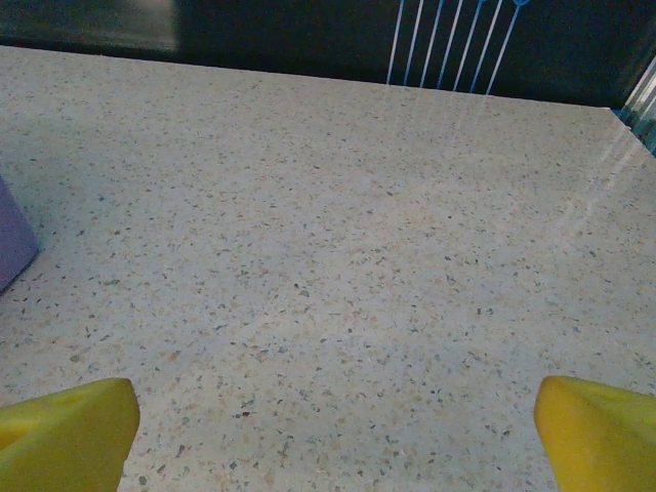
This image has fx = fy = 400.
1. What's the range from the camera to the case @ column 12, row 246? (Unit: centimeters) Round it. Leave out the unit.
20
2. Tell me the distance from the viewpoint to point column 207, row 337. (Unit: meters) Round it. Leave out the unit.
0.19
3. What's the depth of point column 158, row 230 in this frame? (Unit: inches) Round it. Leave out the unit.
9
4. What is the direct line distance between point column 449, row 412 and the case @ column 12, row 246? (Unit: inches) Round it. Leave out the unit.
9
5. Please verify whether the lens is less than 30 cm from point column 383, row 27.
no
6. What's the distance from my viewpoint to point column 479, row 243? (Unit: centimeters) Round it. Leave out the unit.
25
